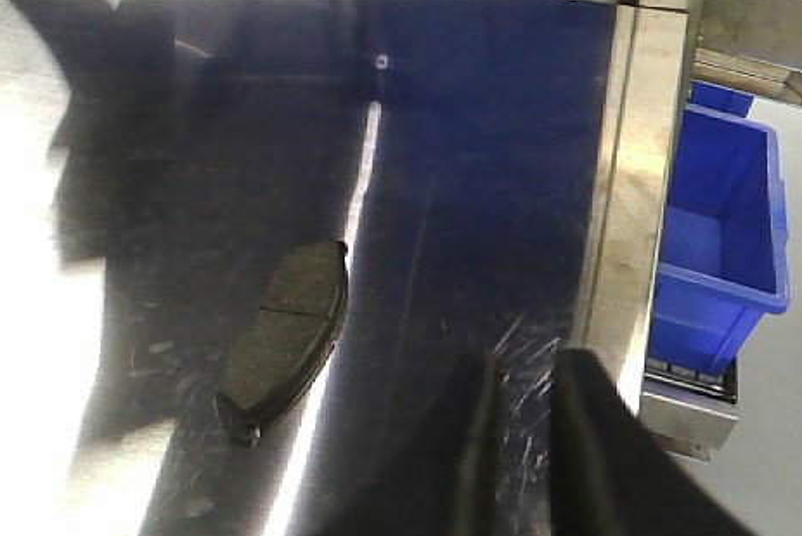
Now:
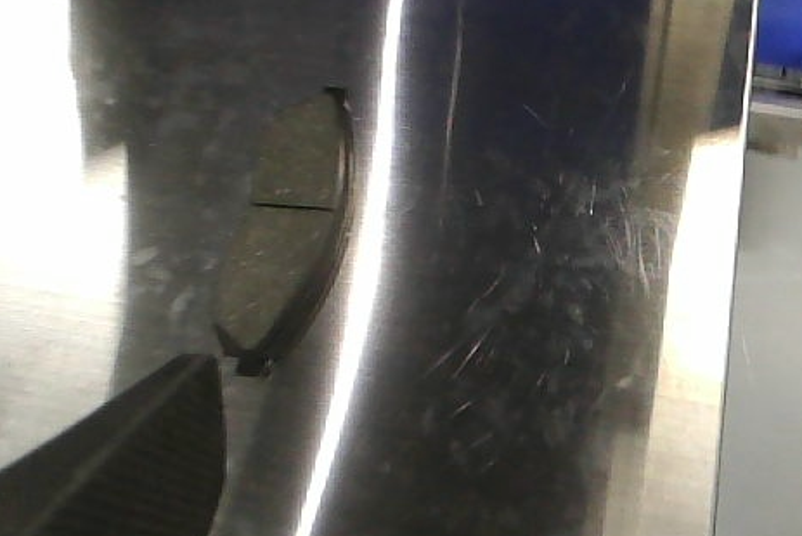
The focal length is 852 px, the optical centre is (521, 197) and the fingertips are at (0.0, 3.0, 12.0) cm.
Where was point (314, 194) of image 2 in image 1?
[314, 304]
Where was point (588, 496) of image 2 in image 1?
out of view
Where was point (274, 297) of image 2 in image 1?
[272, 373]
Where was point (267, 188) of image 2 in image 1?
[276, 298]
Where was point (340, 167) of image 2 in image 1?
[336, 289]
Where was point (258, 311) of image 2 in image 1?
[257, 382]
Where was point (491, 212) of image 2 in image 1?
[452, 335]
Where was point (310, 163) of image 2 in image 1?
[314, 284]
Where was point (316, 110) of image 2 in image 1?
[322, 249]
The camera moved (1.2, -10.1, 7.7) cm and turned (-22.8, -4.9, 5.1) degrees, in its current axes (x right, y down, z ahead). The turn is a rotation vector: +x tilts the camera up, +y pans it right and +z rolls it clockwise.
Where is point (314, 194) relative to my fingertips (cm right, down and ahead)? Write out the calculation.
Match in image 1: (314, 304)
Lens distortion: small
Corrected for the turn = (314, 304) rotated by (22.8, 4.9, -5.1) degrees = (381, -25)
Disparity in y = -25 - 194 = -219 px
Pixels from centre = -25 - 197 = -222 px
Depth = (focal length * move down - pixels from centre * move ahead) / disparity = (852 * (-10.1) - (-222) * 7.7) / (-219) = (-8605.2 - (-1709.4)) / (-219) = -6895.8 / (-219) = 31.5 cm
Right of the camera = (x - centre x) * depth / focal length = (314 - 521) * 31.5 / 852 = -7.7 cm
Down from the camera = (y - centre y) * depth / focal length = (194 - 197) * 31.5 / 852 = -0.1 cm
From the fingertips = (right, down, depth) - fingertips = (-7.7, -0.1, 31.5) - (0.0, 3.0, 12.0) = (-7.7, -3.1, 19.5) cm
Between the fingers? no
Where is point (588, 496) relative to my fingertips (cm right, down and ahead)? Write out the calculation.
Match in image 1: out of view, so can't triangulate
Estimated depth ≈ 27.5 cm
Right of the camera = (x - centre x) * depth / focal length = (588 - 521) * 27.5 / 852 = 2.2 cm
Down from the camera = (y - centre y) * depth / focal length = (496 - 197) * 27.5 / 852 = 9.7 cm
From the fingertips = (right, down, depth) - fingertips = (2.2, 9.7, 27.5) - (0.0, 3.0, 12.0) = (2.2, 6.7, 15.5) cm
Between the fingers? no
